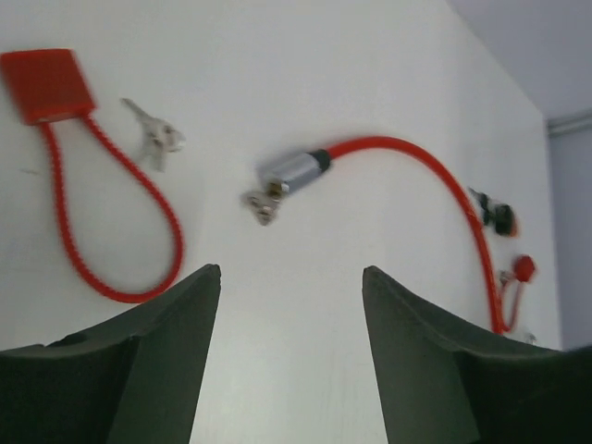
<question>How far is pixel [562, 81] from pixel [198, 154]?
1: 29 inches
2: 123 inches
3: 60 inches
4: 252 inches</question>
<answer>1</answer>
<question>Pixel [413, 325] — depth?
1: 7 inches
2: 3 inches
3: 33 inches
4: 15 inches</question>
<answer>2</answer>
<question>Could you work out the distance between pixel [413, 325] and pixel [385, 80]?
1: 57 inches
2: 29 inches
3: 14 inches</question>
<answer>3</answer>
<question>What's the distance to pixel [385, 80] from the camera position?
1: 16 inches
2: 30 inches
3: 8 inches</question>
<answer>1</answer>
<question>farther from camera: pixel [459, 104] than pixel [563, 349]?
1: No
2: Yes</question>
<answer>1</answer>
